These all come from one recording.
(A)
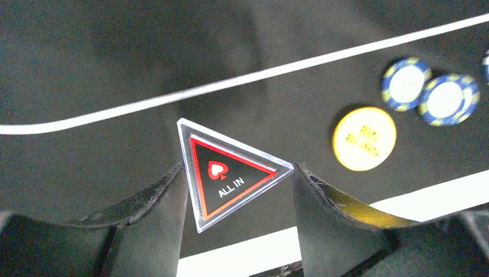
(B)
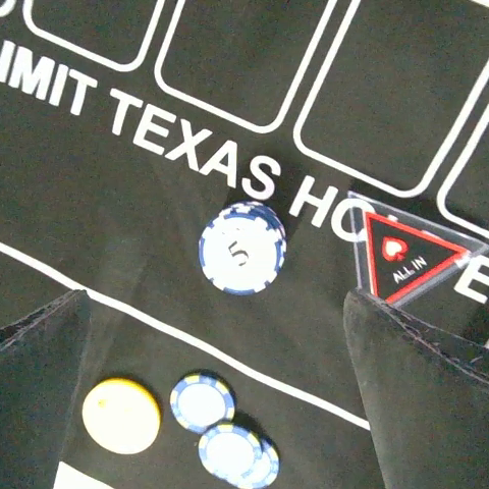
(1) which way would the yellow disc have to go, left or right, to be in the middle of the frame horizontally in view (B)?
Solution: Right
